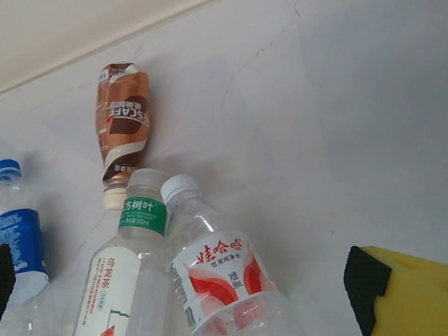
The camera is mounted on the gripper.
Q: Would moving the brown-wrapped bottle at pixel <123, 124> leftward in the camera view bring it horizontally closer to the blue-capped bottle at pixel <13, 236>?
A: Yes.
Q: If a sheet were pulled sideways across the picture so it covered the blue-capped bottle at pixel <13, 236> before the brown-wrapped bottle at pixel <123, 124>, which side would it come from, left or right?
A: Left.
